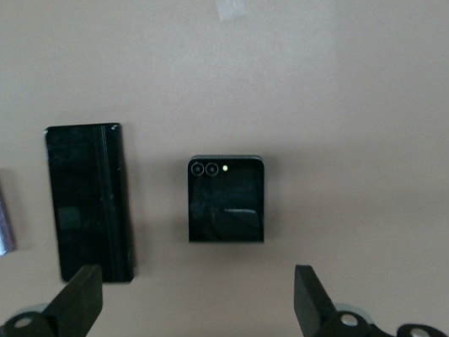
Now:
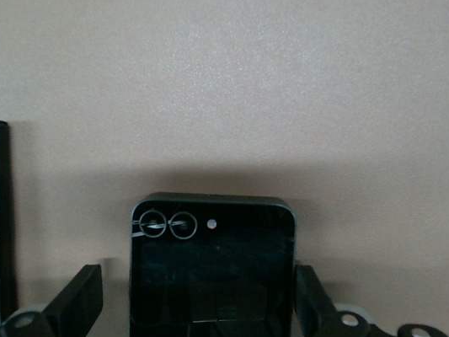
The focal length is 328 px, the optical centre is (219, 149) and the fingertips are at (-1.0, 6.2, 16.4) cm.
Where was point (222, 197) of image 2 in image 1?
[231, 154]
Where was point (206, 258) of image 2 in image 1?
[223, 184]
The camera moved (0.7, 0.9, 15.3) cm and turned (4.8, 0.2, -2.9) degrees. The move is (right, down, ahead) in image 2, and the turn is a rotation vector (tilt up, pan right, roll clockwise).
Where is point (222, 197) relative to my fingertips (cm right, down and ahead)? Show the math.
Match in image 1: (231, 154)
Lens distortion: small, but there's too little parallax to triangulate reliably
Depth ≈ 14.5 cm
Right of the camera = (x − centre x) × depth / focal length = (222 − 219) × 14.5 / 328 = 0.1 cm
Down from the camera = (y − centre y) × depth / focal length = (197 − 149) × 14.5 / 328 = 2.1 cm
Offset = (right, down, depth) − fingertips = (0.1, 2.1, 14.5) − (-1.0, 6.2, 16.4) = (1.1, -4.1, -1.9) cm
Is that point where the fingertips would close? no
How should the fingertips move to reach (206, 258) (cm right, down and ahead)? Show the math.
Match in image 1: (223, 184)
Lens distortion: small
With the camera's turn undone = (223, 184) rotated by (-4.8, -0.2, 2.9) degrees = (219, 212)
Parallax in y = 212 − 258 = -46 px
Pixels from centre = 212 − 149 = 63 px
Depth = (focal length × move down − pixels from centre × move ahead) / parallax = (328 × 0.9 − 63 × 15.3) / (-46) = (295.2 − 963.9) / (-46) = -668.7 / (-46) = 14.5 cm
Right of the camera = (x − centre x) × depth / focal length = (206 − 219) × 14.5 / 328 = -0.6 cm
Down from the camera = (y − centre y) × depth / focal length = (258 − 149) × 14.5 / 328 = 4.8 cm
Offset = (right, down, depth) − fingertips = (-0.6, 4.8, 14.5) − (-1.0, 6.2, 16.4) = (0.4, -1.4, -1.9) cm
Is that point where the fingertips would close? maybe
